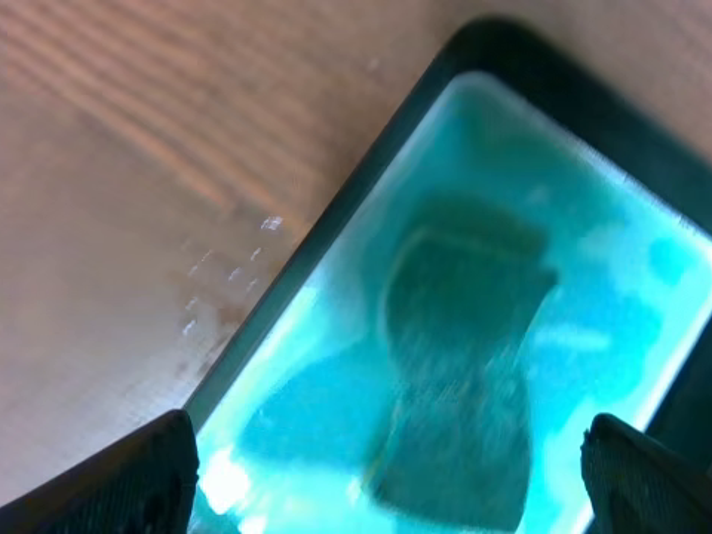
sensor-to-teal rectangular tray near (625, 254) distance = 0.225 m.
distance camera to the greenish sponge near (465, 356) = 0.190 m.
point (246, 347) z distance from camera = 0.214 m.
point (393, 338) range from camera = 0.199 m.
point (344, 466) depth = 0.215 m.
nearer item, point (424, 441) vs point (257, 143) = Point (424, 441).
